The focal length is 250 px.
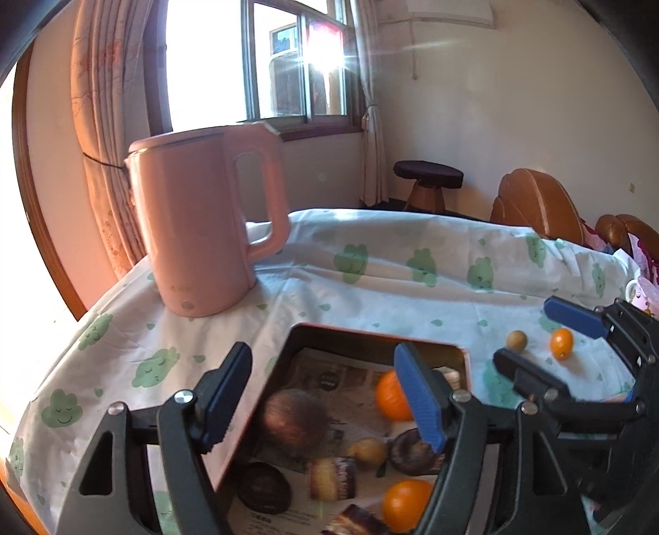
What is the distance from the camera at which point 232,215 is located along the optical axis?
26.3cm

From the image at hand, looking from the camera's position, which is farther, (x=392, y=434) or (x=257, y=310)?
(x=257, y=310)

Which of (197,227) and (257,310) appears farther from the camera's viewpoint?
(257,310)

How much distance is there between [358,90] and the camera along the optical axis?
1.700 m

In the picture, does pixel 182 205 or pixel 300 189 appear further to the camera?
pixel 300 189

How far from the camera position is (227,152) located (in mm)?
222

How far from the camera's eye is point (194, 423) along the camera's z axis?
0.214 feet

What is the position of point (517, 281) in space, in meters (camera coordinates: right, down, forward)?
(0.287, 0.000, 0.288)

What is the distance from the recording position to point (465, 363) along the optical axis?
6.50 inches

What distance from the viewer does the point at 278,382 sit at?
0.628 feet

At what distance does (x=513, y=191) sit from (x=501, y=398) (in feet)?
5.750

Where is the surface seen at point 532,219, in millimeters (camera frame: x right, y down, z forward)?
(1135, -335, 975)

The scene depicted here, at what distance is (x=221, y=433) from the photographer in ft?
0.242

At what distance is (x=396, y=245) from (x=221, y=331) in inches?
9.83

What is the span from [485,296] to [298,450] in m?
0.288

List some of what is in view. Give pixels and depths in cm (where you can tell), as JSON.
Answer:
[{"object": "paler small fruit", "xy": [516, 340], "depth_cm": 20.7}, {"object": "small yellow fruit", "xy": [367, 451], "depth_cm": 13.9}, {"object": "orange", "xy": [389, 395], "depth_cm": 16.8}, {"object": "kumquat", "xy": [561, 344]}, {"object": "tray", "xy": [303, 329], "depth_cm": 21.0}, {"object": "pink kettle", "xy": [202, 231], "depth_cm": 24.5}]

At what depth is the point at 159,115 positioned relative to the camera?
646mm

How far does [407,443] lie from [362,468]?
0.039 m
